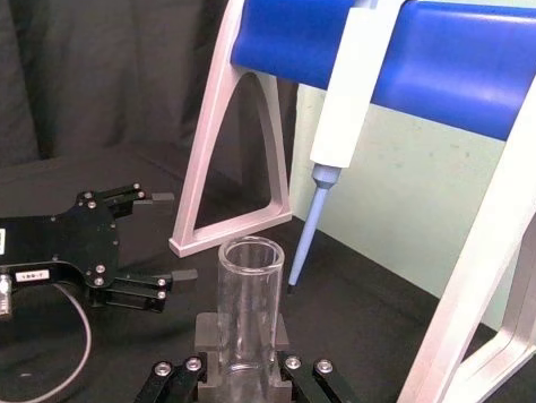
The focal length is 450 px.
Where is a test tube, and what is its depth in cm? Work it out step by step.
Position in the image: (249, 259)
Opposite edges: (217, 325), (275, 328)
Size in pixels = √((275 - 217)² + (328 - 325)²) = 58 px
Real size ≈ 1.8 cm
Depth = focal length · real size / size in pixels = 450 · 1.8 / 58 = 14.0 cm
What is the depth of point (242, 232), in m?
0.54
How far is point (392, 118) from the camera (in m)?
0.77
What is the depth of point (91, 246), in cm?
30.9
